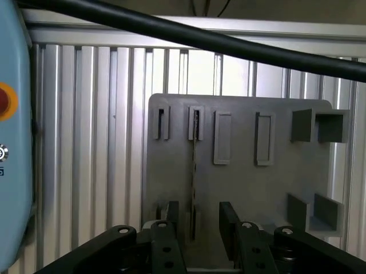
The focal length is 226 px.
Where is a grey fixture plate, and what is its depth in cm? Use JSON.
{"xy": [171, 189], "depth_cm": 25.2}
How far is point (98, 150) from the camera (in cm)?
25.7
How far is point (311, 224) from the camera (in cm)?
23.6
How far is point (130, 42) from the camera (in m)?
0.253
